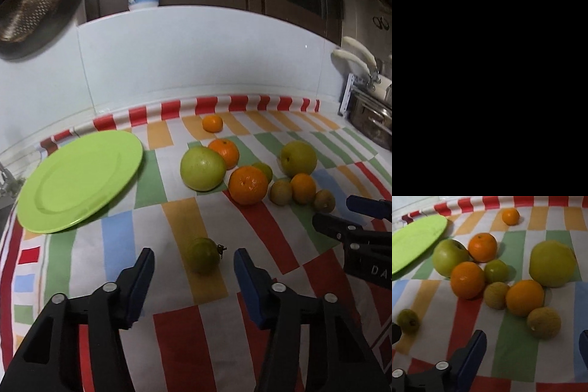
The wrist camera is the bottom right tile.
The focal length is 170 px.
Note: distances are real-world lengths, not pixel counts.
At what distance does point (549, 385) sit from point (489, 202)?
36.5cm

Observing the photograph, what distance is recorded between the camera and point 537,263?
0.155m

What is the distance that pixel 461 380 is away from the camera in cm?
7.5

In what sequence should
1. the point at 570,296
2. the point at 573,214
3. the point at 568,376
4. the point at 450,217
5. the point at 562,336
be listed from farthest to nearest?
the point at 450,217
the point at 573,214
the point at 570,296
the point at 562,336
the point at 568,376

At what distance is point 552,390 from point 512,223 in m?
0.261

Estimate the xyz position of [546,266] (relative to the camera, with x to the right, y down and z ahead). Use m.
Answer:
(0.052, -0.027, 0.150)

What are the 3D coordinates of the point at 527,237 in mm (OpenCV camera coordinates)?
(55, -89, 246)

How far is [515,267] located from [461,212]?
10.40 inches

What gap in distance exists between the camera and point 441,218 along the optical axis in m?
0.345

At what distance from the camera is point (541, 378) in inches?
4.66

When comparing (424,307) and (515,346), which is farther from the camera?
(424,307)

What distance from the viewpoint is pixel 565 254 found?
0.143 meters

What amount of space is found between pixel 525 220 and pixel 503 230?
0.050 metres

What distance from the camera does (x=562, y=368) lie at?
11.8 cm

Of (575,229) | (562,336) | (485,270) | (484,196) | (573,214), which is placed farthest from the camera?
(484,196)

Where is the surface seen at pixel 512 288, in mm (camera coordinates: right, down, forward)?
(21, -6, 154)

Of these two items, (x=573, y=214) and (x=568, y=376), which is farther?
(x=573, y=214)

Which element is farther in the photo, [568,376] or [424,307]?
[424,307]

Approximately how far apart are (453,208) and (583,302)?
1.209ft

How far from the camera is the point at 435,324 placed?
183 mm

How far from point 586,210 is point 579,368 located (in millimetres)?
313

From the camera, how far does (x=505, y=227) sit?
0.927 ft

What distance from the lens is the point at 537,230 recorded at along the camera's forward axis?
25.4 centimetres
